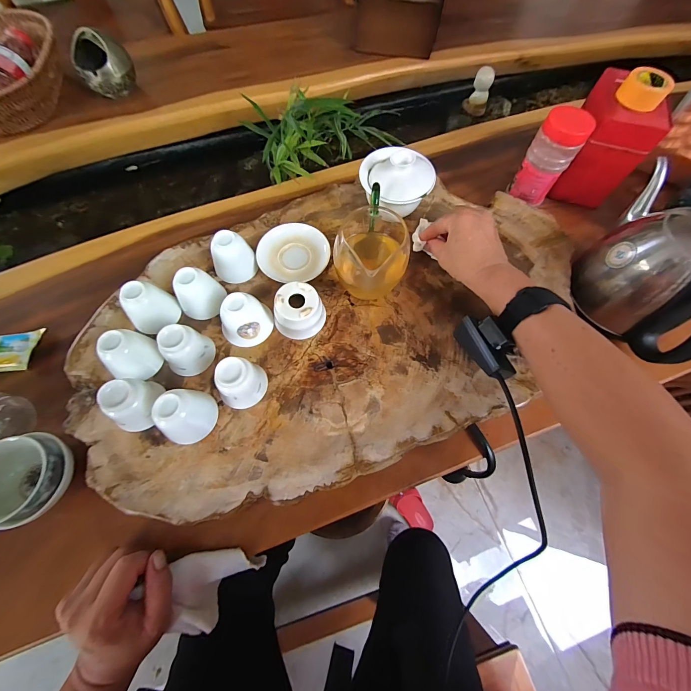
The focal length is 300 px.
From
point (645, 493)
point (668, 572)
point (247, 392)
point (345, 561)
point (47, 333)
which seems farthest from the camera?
point (345, 561)

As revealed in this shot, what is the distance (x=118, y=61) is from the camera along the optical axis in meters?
0.525

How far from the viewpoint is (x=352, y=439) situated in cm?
31.6

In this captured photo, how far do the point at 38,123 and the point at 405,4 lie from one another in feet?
2.386

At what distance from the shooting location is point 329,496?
34.3cm

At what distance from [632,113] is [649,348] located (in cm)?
30.6

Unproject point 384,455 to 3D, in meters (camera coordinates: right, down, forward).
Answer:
(0.039, 0.109, 0.306)

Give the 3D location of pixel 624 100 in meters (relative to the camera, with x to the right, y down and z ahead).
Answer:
(0.365, -0.321, 0.388)

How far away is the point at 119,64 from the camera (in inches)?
20.82

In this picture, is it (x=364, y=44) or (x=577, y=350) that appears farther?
(x=364, y=44)

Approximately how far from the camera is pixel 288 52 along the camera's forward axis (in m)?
0.634

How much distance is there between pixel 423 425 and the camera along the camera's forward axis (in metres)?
0.318

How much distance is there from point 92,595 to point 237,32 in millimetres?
922

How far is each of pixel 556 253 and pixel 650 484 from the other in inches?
12.81

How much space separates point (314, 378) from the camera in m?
0.349

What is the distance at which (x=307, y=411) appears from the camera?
13.04 inches

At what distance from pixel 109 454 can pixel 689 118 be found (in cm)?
93.3

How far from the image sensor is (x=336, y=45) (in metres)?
0.644

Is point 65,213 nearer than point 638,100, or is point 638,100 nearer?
point 638,100

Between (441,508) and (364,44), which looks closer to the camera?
(364,44)

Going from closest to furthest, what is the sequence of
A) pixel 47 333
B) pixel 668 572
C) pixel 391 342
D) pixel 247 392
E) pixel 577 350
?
pixel 668 572 < pixel 577 350 < pixel 247 392 < pixel 391 342 < pixel 47 333

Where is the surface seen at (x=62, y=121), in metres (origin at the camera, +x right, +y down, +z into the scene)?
(-0.519, -0.412, 0.556)

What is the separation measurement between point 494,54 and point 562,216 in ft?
1.516
